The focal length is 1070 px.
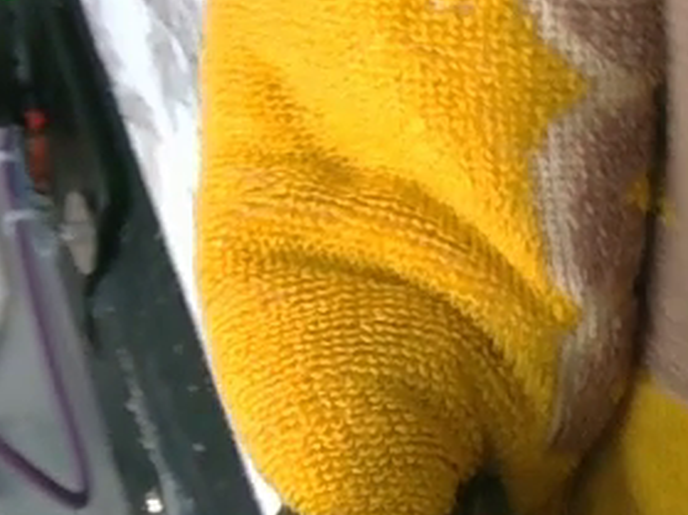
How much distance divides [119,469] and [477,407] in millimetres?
321

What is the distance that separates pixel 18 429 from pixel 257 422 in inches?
21.41

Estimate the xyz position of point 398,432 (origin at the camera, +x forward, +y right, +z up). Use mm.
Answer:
(114, 6, -19)

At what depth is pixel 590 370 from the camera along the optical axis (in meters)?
0.116

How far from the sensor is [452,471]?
11.5 centimetres

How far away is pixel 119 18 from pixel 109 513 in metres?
0.208

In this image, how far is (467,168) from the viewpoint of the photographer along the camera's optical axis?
0.110 meters

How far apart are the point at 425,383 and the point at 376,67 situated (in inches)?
1.32

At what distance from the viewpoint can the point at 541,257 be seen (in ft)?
0.364

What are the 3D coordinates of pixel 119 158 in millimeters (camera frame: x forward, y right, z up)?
(369, -73, 32)

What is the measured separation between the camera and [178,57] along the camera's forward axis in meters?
0.307

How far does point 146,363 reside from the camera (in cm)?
37.2

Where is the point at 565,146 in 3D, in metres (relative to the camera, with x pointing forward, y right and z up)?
(0.109, 0.023, 0.011)

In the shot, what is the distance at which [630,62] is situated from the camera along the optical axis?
109 mm

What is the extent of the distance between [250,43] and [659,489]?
0.067 m

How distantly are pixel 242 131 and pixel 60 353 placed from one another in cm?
38.3

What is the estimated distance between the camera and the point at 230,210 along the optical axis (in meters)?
0.125

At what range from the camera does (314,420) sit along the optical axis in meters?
0.116
